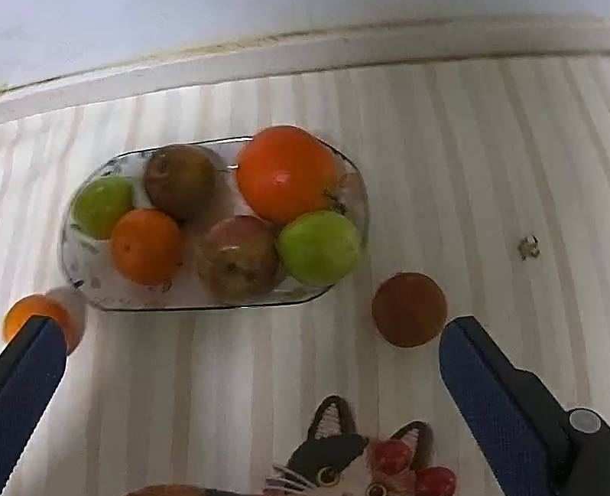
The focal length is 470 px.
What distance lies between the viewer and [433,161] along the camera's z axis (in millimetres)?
421

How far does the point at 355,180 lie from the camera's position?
38.9 cm

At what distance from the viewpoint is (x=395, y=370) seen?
355 millimetres

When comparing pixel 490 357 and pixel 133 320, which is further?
pixel 133 320

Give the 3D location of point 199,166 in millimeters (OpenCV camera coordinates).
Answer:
(-87, -67, 379)

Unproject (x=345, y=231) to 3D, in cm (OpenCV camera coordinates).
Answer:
(2.8, -1.1, 32.8)

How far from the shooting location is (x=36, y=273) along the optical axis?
417 mm

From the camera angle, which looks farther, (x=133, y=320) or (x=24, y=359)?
(x=133, y=320)

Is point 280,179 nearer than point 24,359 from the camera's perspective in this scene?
No

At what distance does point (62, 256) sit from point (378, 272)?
280mm

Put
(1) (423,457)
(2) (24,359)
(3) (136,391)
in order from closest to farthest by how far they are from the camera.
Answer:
1. (2) (24,359)
2. (1) (423,457)
3. (3) (136,391)

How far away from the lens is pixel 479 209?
1.305ft

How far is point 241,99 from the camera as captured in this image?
471 millimetres

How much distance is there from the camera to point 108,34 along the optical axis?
16.38 inches

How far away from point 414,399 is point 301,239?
15.2 centimetres

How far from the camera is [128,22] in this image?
0.406 m

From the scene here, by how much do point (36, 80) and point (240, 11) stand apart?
0.858 feet

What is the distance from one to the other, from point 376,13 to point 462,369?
1.349 ft

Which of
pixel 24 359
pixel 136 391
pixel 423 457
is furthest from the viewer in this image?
pixel 136 391

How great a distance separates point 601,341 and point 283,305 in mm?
277

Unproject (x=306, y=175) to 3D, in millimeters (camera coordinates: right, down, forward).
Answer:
(2, -53, 348)

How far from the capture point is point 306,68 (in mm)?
472

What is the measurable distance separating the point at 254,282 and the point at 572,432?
27.5 cm
